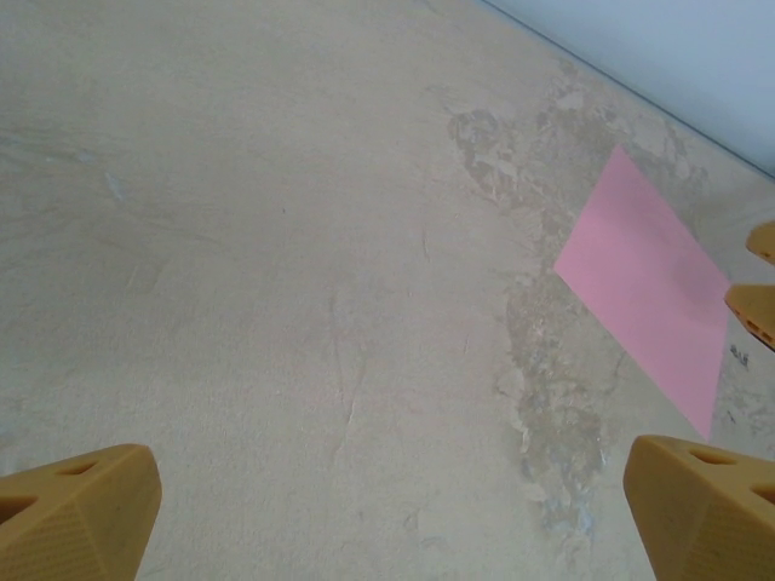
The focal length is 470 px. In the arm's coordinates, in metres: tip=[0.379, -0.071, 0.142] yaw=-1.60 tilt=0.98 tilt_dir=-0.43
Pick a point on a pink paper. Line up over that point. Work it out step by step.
Pink paper: pixel (631, 260)
Spot straight below the gripper: (230, 475)
Gap right in the picture: about 0.310 m
Gap up in the picture: about 0.177 m
Picture right, in the arm's axes = (cos(yaw), sin(yaw)) = (cos(-1.60), sin(-1.60)) = (-0.029, -1.000)
Picture up, in the arm's axes = (-sin(yaw), cos(yaw)) = (1.000, -0.029)
Move = gap right * picture right + gap up * picture up = 0.310 * (-0.029, -1.000) + 0.177 * (1.000, -0.029) = (0.168, -0.315) m
Goal = tip + move = (0.379, -0.071) + (0.168, -0.315) = (0.547, -0.386) m
Length of the move = sqrt(0.168^2 + (-0.315)^2) = 0.357 m
Lined up already (within 0.02 m)? 0.357 >= 0.02, so no
